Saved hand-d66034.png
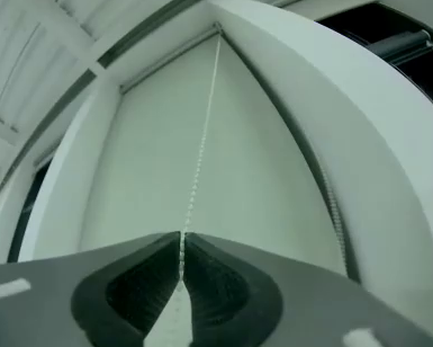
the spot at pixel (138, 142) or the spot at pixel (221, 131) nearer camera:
The spot at pixel (221, 131)
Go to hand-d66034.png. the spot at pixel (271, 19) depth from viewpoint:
27.6 cm
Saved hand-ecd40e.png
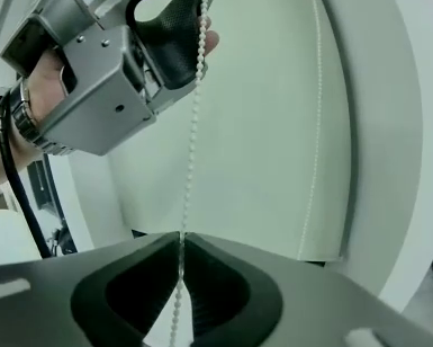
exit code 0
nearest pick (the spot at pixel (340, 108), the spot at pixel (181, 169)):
The spot at pixel (340, 108)
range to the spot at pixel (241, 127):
37.4 cm
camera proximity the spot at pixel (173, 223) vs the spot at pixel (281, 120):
The spot at pixel (281, 120)
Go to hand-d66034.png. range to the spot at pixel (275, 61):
30.2 cm
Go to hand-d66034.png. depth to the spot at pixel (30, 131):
114.3 cm
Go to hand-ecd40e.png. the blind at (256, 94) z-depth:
34.3 cm
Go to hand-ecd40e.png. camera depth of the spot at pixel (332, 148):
33.2 cm
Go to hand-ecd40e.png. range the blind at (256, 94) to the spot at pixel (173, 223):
43.1 cm
